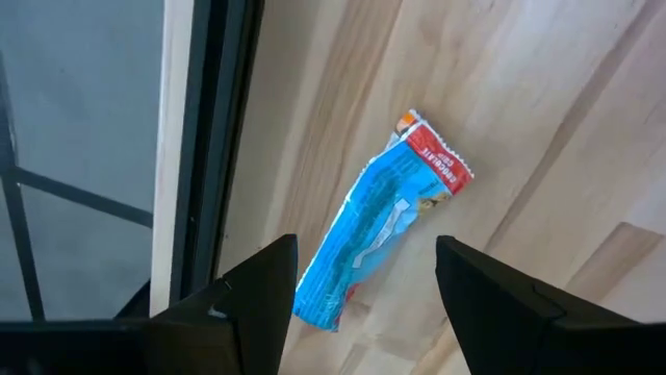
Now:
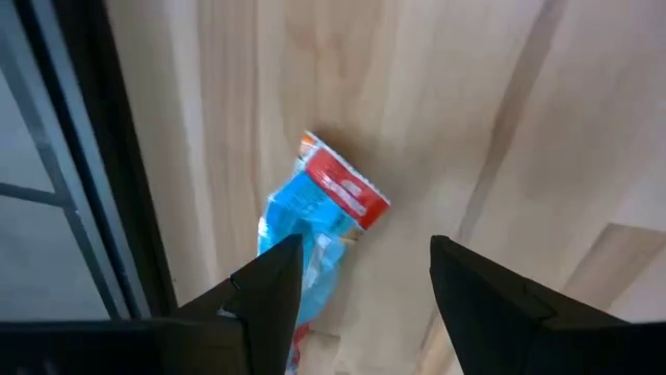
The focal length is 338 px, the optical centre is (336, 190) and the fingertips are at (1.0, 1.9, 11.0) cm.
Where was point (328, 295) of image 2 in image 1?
[382, 260]
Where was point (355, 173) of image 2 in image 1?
[448, 149]
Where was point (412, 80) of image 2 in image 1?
[506, 84]
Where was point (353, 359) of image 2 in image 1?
[376, 331]
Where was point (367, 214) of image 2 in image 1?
[457, 182]
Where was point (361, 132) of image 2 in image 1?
[453, 119]
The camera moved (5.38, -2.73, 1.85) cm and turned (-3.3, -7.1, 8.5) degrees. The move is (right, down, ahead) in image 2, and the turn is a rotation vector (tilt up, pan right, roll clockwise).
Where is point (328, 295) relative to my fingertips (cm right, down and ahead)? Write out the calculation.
Same point in image 1: (382, 260)
Lens distortion: small
Without the rotation = (382, 260) rotated by (3.3, 7.1, -8.5) degrees = (433, 231)
Disparity in x = 433 - 328 = 105 px
Pixels from centre = 433 - 336 = 97 px
Depth = (focal length * move right - pixels from centre * move ahead) / disparity = (338 * 5.38 - 97 * 1.85) / 105 = (1818.44 - 179.45) / 105 = 1638.99 / 105 = 15.6 cm
Right of the camera = (x - centre x) * depth / focal length = (328 - 336) * 15.6 / 338 = -0.4 cm
Down from the camera = (y - centre y) * depth / focal length = (295 - 190) * 15.6 / 338 = 4.8 cm
Offset = (right, down, depth) - fingertips = (-0.4, 4.8, 15.6) - (1.0, 1.9, 11.0) = (-1.4, 2.9, 4.6) cm
Would closing now pinch that exact spot? no
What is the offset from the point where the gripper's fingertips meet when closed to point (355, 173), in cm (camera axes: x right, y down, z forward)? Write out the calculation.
Same point in image 1: (448, 149)
Lens distortion: small
Without the rotation = (448, 149) rotated by (3.3, 7.1, -8.5) degrees = (489, 106)
Disparity in x = 489 - 355 = 134 px
Pixels from centre = 489 - 336 = 153 px
Depth = (focal length * move right - pixels from centre * move ahead) / disparity = (338 * 5.38 - 153 * 1.85) / 134 = (1818.44 - 283.05) / 134 = 1535.39 / 134 = 11.5 cm
Right of the camera = (x - centre x) * depth / focal length = (355 - 336) * 11.5 / 338 = 0.6 cm
Down from the camera = (y - centre y) * depth / focal length = (173 - 190) * 11.5 / 338 = -0.6 cm
Offset = (right, down, depth) - fingertips = (0.6, -0.6, 11.5) - (1.0, 1.9, 11.0) = (-0.4, -2.5, 0.5) cm
Would closing now pinch that exact spot? no
